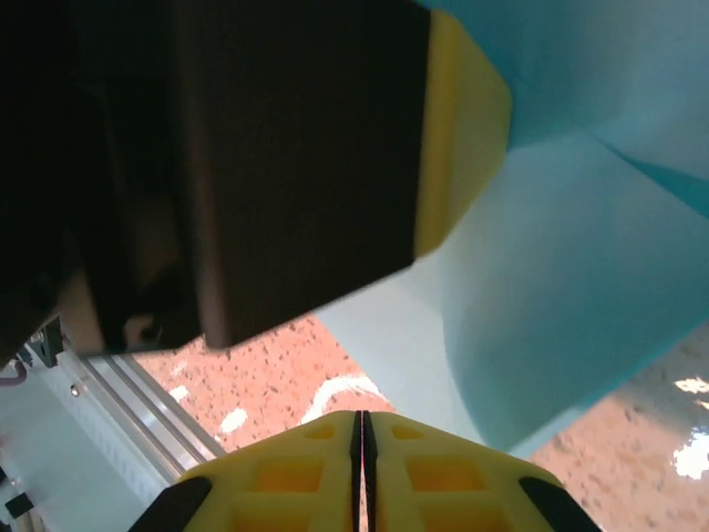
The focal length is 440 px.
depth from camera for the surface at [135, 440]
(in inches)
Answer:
11.4
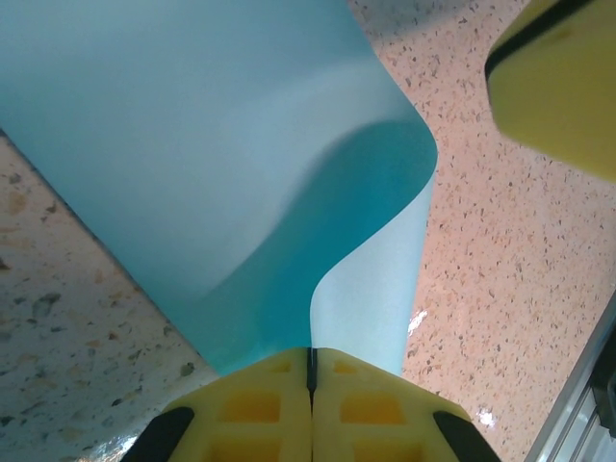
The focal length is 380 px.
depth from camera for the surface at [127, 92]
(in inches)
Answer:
3.3
